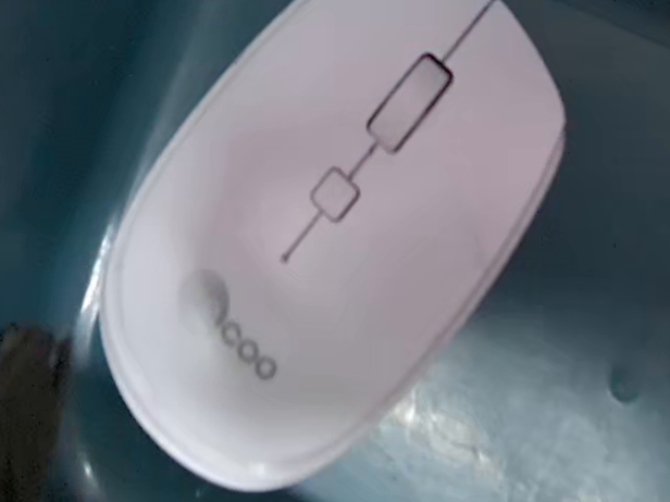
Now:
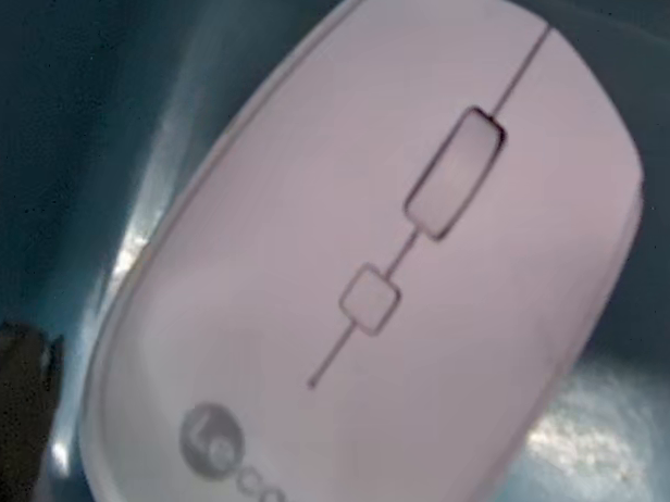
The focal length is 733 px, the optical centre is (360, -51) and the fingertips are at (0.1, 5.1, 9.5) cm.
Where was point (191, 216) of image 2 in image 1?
[198, 124]
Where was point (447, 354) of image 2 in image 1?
[397, 242]
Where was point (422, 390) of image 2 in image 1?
[373, 270]
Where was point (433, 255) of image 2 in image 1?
[387, 164]
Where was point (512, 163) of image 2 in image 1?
[457, 98]
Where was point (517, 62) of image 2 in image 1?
[465, 22]
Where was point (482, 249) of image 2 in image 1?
[428, 161]
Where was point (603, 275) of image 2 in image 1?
[530, 193]
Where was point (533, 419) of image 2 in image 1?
[465, 304]
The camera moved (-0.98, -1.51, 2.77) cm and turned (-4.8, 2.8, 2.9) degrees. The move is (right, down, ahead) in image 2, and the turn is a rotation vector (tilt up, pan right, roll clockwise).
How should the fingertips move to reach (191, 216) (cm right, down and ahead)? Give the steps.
In image 1: (198, 124)
Lens distortion: small
Corrected for the turn = (198, 124) rotated by (4.8, -2.8, -2.9) degrees = (171, 71)
Shift in y = 71 - 216 = -145 px
Pixels from centre = 71 - (-51) = 122 px
Depth = (focal length * move down - pixels from centre * move ahead) / shift = (733 * (-1.51) - 122 * 2.77) / (-145) = (-1106.83 - 337.94) / (-145) = -1444.77 / (-145) = 10.0 cm
Right of the camera ~ -2.3 cm
Down from the camera ~ 3.4 cm
From the fingertips = (right, down, depth) - fingertips = (-2.3, 3.4, 10.0) - (0.1, 5.1, 9.5) = (-2.4, -1.7, 0.5) cm
Between the fingers? maybe
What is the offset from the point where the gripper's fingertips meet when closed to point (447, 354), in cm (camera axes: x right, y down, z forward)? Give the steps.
In image 1: (397, 242)
Lens distortion: small
Corrected for the turn = (397, 242) rotated by (4.8, -2.8, -2.9) degrees = (373, 171)
Shift in y = 171 - 354 = -183 px
Pixels from centre = 171 - (-51) = 222 px
Depth = (focal length * move down - pixels from centre * move ahead) / shift = (733 * (-1.51) - 222 * 2.77) / (-183) = (-1106.83 - 614.94) / (-183) = -1721.77 / (-183) = 9.4 cm
Right of the camera ~ 1.1 cm
Down from the camera ~ 4.8 cm
From the fingertips = (right, down, depth) - fingertips = (1.1, 4.8, 9.4) - (0.1, 5.1, 9.5) = (1.0, -0.3, -0.1) cm
Between the fingers? yes
